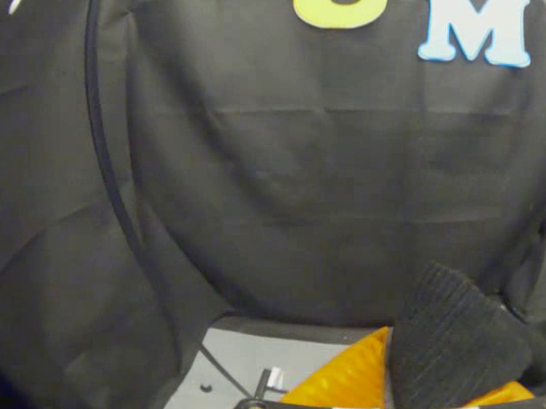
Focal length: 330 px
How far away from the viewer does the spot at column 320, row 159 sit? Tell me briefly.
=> Depth: 100.1 centimetres.
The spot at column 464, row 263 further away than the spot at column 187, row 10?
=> yes
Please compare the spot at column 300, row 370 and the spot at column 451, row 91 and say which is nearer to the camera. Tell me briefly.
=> The spot at column 451, row 91, it seems.
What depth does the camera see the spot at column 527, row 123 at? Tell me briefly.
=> I'd estimate 79.9 centimetres.
